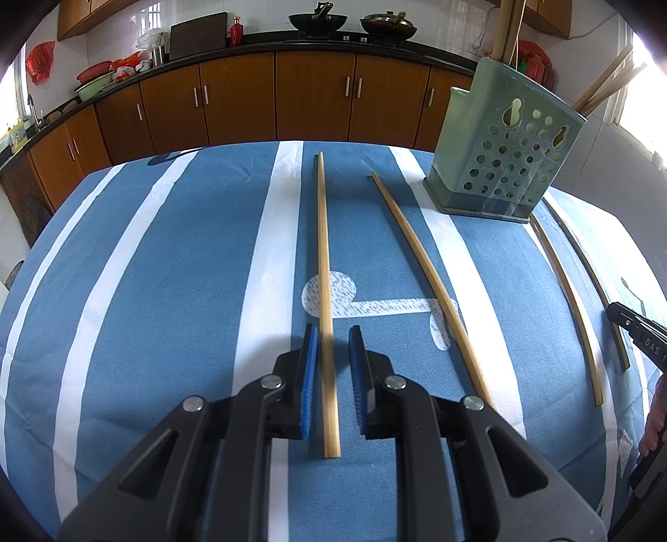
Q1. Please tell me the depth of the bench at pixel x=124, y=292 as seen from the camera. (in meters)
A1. approximately 0.136 m

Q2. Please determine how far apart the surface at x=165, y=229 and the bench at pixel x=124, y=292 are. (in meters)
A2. approximately 0.064 m

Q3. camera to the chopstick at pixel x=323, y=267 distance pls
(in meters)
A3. approximately 0.160 m

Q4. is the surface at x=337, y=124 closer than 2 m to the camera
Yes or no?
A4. yes

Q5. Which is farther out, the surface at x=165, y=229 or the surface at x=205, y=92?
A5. the surface at x=205, y=92

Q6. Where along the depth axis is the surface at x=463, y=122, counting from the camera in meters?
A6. approximately 0.158 m

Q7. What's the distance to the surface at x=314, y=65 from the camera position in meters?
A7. approximately 0.912 m

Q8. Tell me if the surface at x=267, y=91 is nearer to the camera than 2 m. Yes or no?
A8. yes

